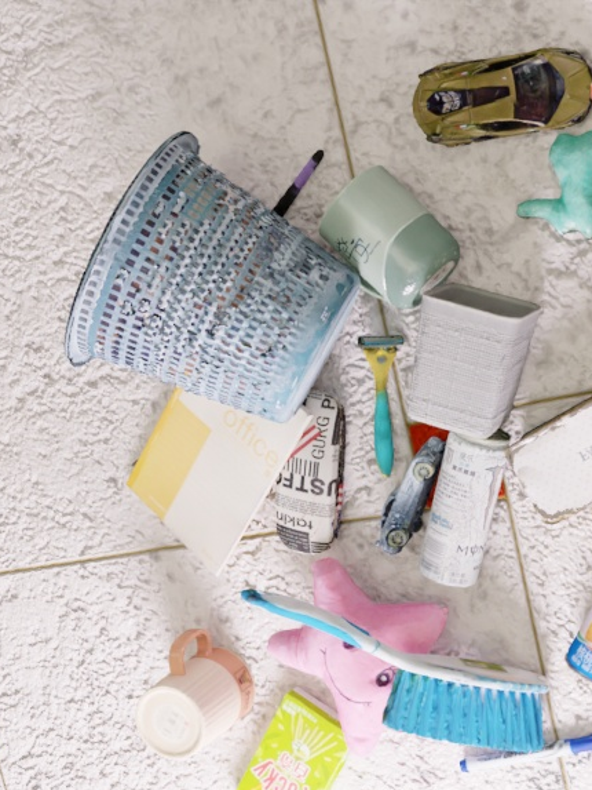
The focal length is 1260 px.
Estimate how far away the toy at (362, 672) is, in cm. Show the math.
Opposite edges: (439, 604), (353, 751)
True span ≈ 16.5 cm
Span in the image = √((439 − 353)² + (751 − 604)²) = 170 px
Distance = focal length × true span / span in the image = 1260 × 16.5 / 170 = 122.3 cm
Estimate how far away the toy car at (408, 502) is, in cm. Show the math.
Opposite edges: (430, 437), (393, 554)
True span ≈ 11.5 cm
Span in the image = √((430 − 393)² + (554 − 437)²) = 123 px
Distance = focal length × true span / span in the image = 1260 × 11.5 / 123 = 117.8 cm
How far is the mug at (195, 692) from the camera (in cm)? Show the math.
Opposite edges: (230, 650), (153, 750)
True span ≈ 12.7 cm
Span in the image = √((230 − 153)² + (750 − 650)²) = 126 px
Distance = focal length × true span / span in the image = 1260 × 12.7 / 126 = 127.0 cm
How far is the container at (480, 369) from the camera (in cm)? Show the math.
Opposite edges: (486, 290), (446, 430)
True span ≈ 12.8 cm
Span in the image = √((486 − 446)² + (430 − 290)²) = 146 px
Distance = focal length × true span / span in the image = 1260 × 12.8 / 146 = 110.5 cm
